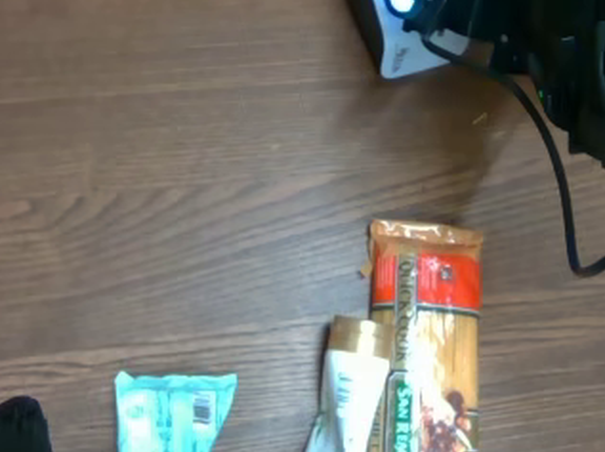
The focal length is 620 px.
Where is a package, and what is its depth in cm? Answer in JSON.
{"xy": [426, 252], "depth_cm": 51.1}
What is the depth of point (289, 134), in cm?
54.8
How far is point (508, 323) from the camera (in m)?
0.530
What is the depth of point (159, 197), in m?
0.511
